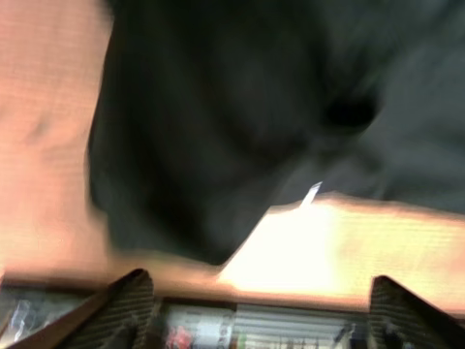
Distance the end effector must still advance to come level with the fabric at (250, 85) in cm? approximately 13.2 cm
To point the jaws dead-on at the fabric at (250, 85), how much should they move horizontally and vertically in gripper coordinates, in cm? 0.8 cm to the left, 3.6 cm up
